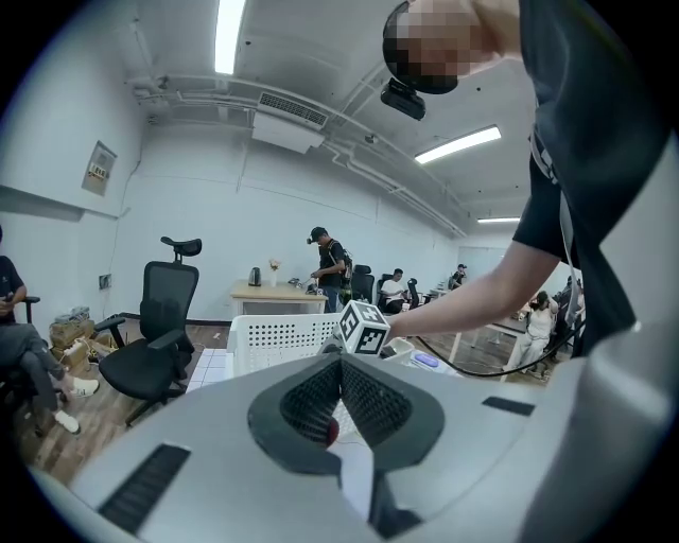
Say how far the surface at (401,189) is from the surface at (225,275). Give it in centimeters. 329.8 cm
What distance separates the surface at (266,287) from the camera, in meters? 1.813 m
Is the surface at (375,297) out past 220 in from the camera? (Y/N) N
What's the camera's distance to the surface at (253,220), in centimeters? 214.4 cm
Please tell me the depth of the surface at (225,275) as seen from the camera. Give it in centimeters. 205.5 cm
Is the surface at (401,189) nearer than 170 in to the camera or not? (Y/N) Y
